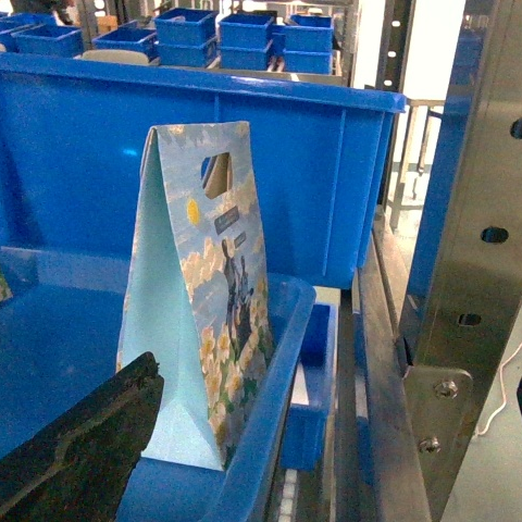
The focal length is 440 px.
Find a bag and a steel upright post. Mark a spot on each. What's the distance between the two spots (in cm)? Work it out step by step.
Bag: pixel (200, 315), depth: about 18.6 cm
Steel upright post: pixel (488, 251), depth: about 20.7 cm
Gap in the image plane: about 13.5 cm
Depth gap = 20.7 - 18.6 = 2.1 cm
Straight-line distance = sqrt(gap in the image plane^2 + depth gap^2) = sqrt(13.5^2 + 2.1^2) = 13.7 cm
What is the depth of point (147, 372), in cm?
9.4
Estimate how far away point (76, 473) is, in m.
0.07
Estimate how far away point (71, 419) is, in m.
0.07
